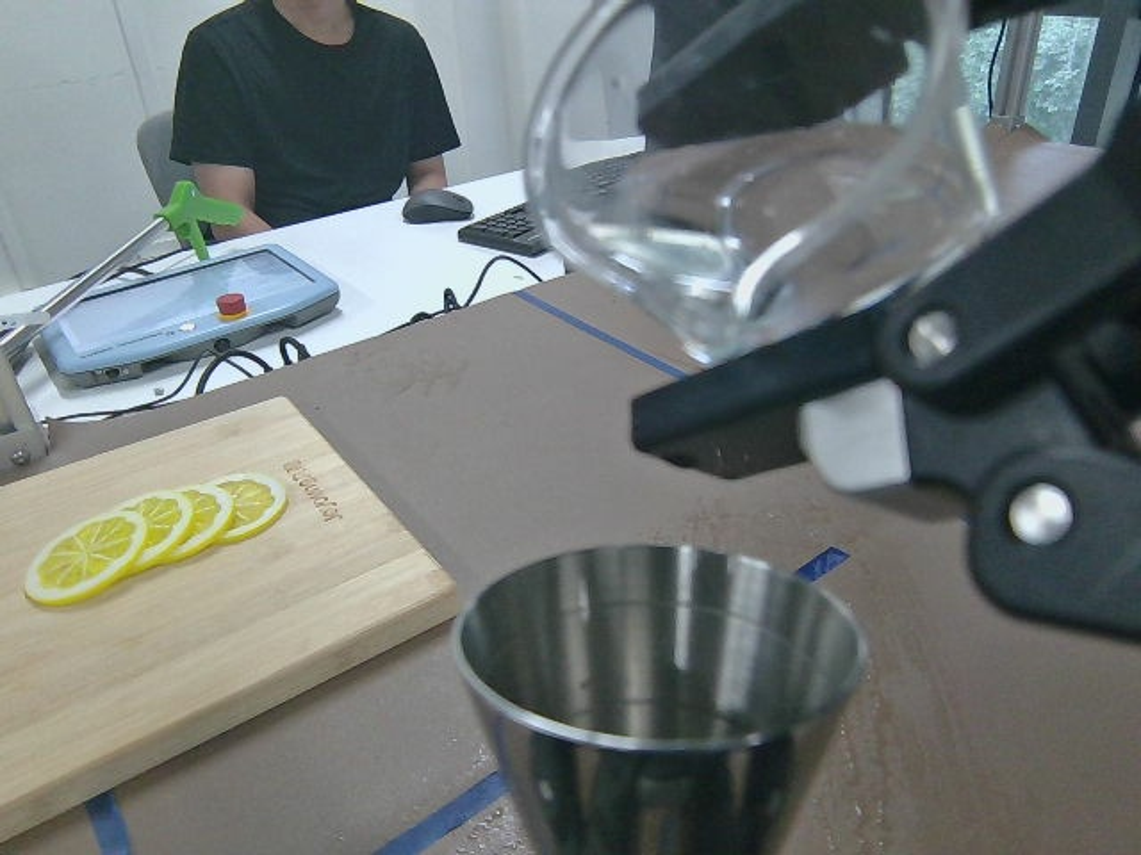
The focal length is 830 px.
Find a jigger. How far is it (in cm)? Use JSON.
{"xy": [706, 747], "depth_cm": 14.0}
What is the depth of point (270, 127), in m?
1.431
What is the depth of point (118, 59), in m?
2.087
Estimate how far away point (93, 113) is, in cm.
210.0
